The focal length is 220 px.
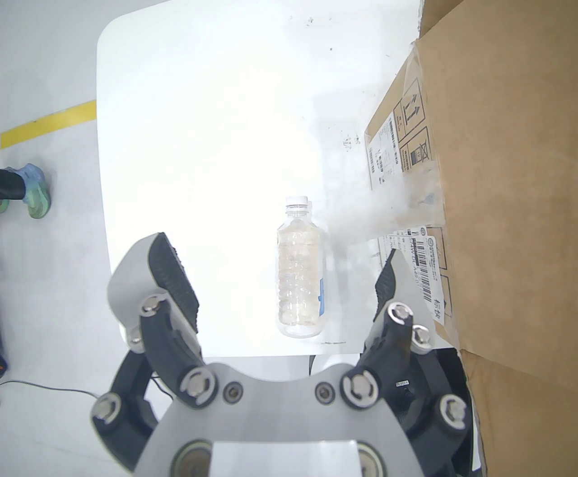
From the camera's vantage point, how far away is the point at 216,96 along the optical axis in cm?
32.0

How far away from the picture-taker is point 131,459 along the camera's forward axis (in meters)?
0.05

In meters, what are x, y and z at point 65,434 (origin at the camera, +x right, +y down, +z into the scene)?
(-1.274, 1.146, 1.093)

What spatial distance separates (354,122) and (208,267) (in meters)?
0.30

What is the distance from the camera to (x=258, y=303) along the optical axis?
13.10 inches

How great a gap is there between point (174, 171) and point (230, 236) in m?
0.14

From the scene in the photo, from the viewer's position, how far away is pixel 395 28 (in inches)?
11.33

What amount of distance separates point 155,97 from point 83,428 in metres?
1.76

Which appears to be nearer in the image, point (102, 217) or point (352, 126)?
point (352, 126)

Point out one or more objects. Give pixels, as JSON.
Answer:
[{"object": "clear water bottle", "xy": [298, 280]}]

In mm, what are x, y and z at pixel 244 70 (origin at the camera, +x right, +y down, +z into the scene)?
(-56, -254, 313)

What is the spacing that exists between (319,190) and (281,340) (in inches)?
9.27

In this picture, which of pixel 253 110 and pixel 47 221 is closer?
pixel 253 110

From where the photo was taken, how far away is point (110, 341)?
3.463ft

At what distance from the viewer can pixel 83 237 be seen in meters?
1.05

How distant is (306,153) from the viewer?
313 millimetres

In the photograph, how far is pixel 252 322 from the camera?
1.100 feet

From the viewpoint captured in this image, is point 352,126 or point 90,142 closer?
point 352,126
